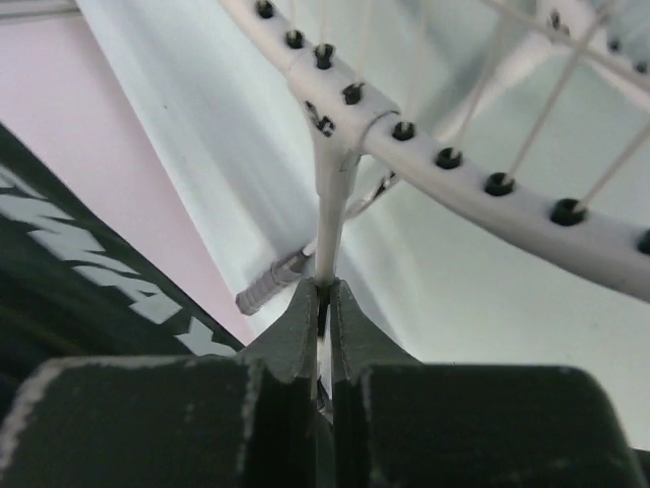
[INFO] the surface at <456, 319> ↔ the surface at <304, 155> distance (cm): 14.7
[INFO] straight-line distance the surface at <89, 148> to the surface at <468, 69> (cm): 59.7
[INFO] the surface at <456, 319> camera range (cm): 22.2
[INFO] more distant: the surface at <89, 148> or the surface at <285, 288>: surface at <89, 148>
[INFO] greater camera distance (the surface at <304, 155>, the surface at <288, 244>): surface at <288, 244>
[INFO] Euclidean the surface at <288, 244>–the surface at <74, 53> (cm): 53.1
